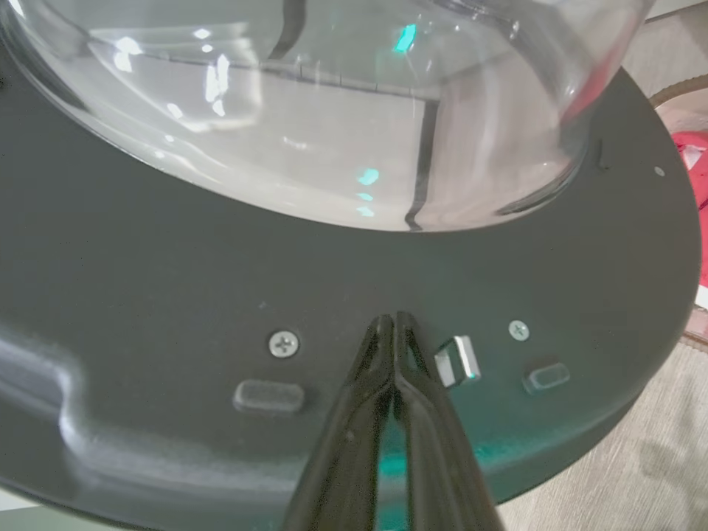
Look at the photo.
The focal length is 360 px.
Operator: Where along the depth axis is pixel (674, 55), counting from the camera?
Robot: Roughly 17.4 inches from the viewpoint.
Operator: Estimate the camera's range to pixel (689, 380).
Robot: I'd say 16.5 inches.
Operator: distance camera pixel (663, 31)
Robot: 17.9 inches from the camera.
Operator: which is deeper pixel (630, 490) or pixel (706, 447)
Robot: That's pixel (630, 490).
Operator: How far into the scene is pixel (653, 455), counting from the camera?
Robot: Close to 18.2 inches.
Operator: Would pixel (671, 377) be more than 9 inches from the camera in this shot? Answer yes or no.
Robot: yes
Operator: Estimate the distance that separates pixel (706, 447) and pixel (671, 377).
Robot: My estimate is 3.5 inches.
